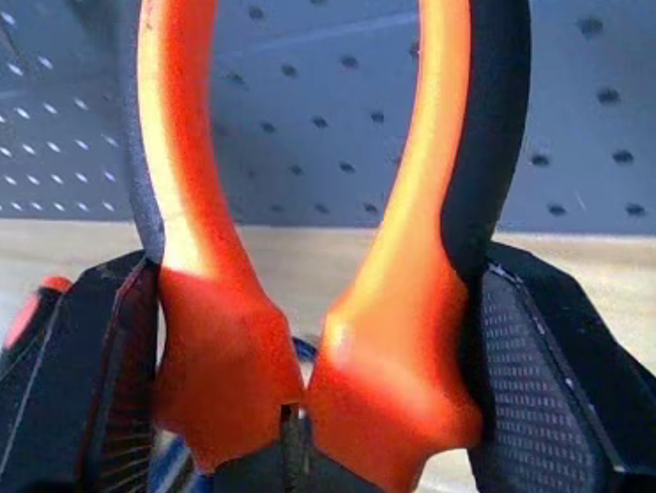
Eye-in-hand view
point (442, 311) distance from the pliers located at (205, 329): 3 cm
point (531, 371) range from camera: 8 cm
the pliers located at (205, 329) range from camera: 8 cm
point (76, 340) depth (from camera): 7 cm
